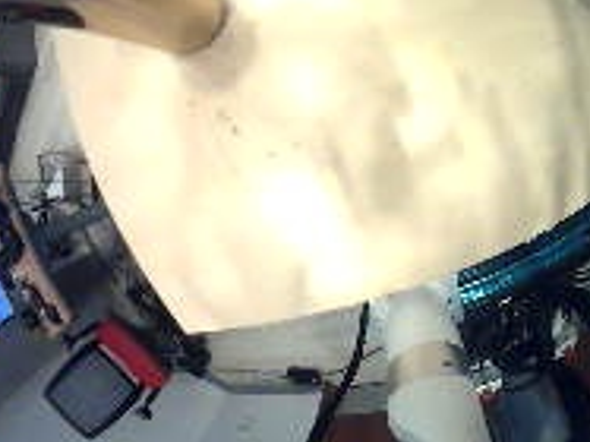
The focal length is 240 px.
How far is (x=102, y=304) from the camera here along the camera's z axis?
1434 millimetres

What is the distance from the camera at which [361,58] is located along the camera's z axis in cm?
20.8

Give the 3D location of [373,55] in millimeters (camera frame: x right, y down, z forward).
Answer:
(84, -169, 204)

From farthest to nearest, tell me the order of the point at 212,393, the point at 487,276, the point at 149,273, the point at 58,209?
1. the point at 212,393
2. the point at 58,209
3. the point at 149,273
4. the point at 487,276

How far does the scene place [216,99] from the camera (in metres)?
0.253

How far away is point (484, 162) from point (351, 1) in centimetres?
22.4

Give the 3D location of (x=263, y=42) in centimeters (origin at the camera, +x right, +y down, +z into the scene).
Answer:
(-3.2, -19.9, 21.9)

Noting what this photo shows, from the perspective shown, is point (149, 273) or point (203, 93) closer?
point (203, 93)

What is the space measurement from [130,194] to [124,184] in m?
0.021

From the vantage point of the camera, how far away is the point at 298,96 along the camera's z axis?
23.5 cm

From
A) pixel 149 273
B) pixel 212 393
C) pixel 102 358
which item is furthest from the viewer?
pixel 212 393

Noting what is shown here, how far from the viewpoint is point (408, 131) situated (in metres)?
0.224

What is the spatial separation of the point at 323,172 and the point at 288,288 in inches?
6.60

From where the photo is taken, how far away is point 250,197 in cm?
28.8

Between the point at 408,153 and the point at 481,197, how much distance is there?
102 mm

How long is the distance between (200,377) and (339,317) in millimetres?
1285

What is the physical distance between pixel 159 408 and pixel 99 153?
183.7 cm

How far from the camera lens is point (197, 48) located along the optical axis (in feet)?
0.734

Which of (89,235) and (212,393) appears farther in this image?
(212,393)

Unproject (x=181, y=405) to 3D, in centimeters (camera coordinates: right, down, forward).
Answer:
(-78.4, 135.5, 131.9)

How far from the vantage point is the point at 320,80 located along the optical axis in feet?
0.737

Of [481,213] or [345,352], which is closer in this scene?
[481,213]

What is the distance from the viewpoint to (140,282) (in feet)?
4.554
